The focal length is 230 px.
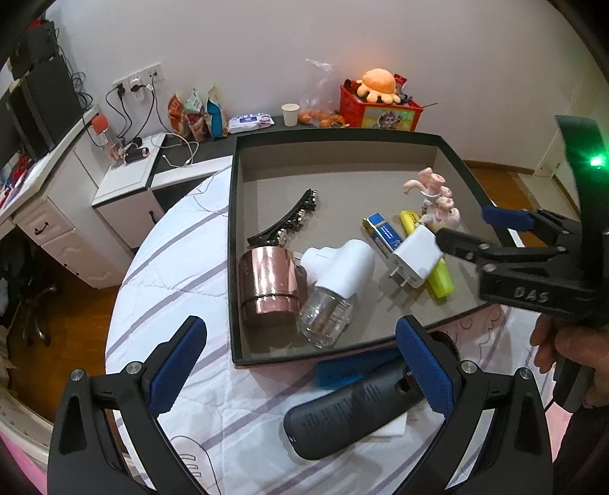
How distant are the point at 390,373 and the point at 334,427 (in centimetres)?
5.6

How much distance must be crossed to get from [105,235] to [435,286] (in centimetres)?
113.8

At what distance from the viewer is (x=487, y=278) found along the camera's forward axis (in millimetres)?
93

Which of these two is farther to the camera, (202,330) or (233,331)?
(233,331)

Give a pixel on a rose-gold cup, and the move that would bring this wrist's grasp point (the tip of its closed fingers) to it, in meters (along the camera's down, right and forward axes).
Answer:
(268, 281), offset (-0.013, -0.021, 0.035)

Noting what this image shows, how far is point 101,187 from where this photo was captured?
27.91 inches

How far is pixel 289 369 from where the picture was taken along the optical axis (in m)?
0.175

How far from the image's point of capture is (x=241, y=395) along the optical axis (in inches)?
6.34

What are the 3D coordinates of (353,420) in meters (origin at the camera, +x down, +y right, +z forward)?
(0.116, 0.037, 0.128)

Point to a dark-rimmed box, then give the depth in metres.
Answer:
[233, 229], 0.184 metres

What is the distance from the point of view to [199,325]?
99mm

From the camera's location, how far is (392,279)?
0.699ft

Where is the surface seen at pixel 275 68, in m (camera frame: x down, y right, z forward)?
(-0.765, -0.100, 0.766)

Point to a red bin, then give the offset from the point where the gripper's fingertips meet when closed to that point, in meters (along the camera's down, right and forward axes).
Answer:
(380,110), offset (-0.612, 0.334, 0.668)

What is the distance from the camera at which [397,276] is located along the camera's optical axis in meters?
0.208

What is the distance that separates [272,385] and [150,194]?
33.44 inches

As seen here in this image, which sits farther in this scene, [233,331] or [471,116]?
[471,116]

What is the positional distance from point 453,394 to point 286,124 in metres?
1.058

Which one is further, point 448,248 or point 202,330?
point 448,248

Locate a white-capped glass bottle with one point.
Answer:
[335, 281]

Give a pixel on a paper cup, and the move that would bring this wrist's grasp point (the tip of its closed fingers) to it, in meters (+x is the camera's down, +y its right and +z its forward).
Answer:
[290, 113], offset (-0.613, -0.035, 0.737)

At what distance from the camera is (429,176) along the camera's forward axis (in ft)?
0.680
